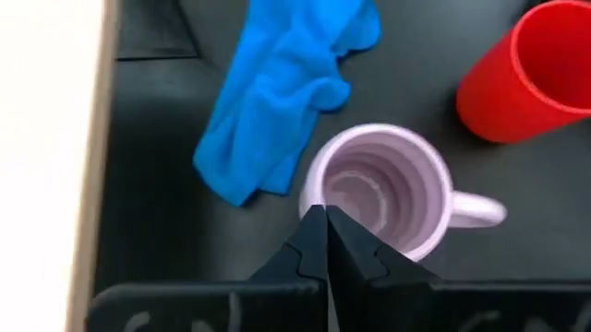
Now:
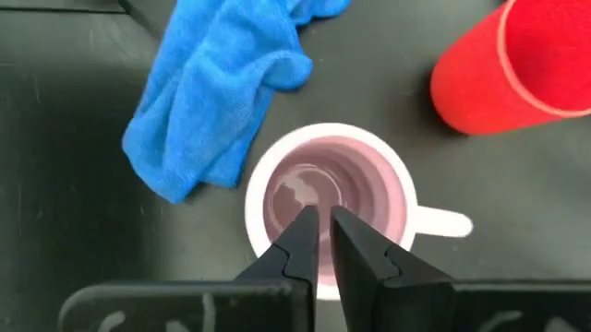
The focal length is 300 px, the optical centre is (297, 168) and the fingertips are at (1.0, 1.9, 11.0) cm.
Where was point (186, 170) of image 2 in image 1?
[246, 178]
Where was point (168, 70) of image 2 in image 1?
[232, 99]
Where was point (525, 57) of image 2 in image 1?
[538, 65]
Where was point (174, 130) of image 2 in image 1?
[237, 145]
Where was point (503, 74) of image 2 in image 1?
[518, 78]
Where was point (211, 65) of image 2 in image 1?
[267, 93]
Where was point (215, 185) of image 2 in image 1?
[270, 192]
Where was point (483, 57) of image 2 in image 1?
[501, 68]
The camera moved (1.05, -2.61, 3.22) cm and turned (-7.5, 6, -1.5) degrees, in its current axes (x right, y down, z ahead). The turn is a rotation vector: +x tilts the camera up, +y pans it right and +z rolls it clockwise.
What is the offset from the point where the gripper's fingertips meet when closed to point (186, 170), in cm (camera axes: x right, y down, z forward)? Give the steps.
In image 1: (246, 178)
Lens distortion: small
Corrected for the turn = (246, 178) rotated by (7.5, -6, 1.5) degrees = (213, 137)
Disparity in y = 137 - 170 = -33 px
Pixels from centre = 137 - 168 = -31 px
Depth = (focal length · move down - pixels from centre · move ahead) / disparity = (300 · (-2.61) - (-31) · 3.22) / (-33) = (-783 - (-99.82)) / (-33) = -683.18 / (-33) = 20.7 cm
Right of the camera = (x - centre x) · depth / focal length = (186 - 297) · 20.7 / 300 = -7.7 cm
Down from the camera = (y - centre y) · depth / focal length = (170 - 168) · 20.7 / 300 = 0.1 cm
From the fingertips = (right, down, depth) - fingertips = (-7.7, 0.1, 20.7) - (1.0, 1.9, 11.0) = (-8.7, -1.8, 9.7) cm
Would the fingertips close on that exact spot? no
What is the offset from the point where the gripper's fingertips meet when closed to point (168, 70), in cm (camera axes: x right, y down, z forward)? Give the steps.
In image 1: (232, 99)
Lens distortion: small
Corrected for the turn = (232, 99) rotated by (7.5, -6, 1.5) degrees = (197, 51)
Disparity in x = 197 - 168 = 29 px
Pixels from centre = 197 - 297 = -100 px
Depth = (focal length · move right - pixels from centre · move ahead) / disparity = (300 · 1.05 - (-100) · 3.22) / 29 = (315 - (-322)) / 29 = 637 / 29 = 22.0 cm
Right of the camera ≈ -9.6 cm
Down from the camera ≈ -7.3 cm
From the fingertips = (right, down, depth) - fingertips = (-9.6, -7.3, 22.0) - (1.0, 1.9, 11.0) = (-10.6, -9.2, 11.0) cm
Would the fingertips close on that exact spot? no
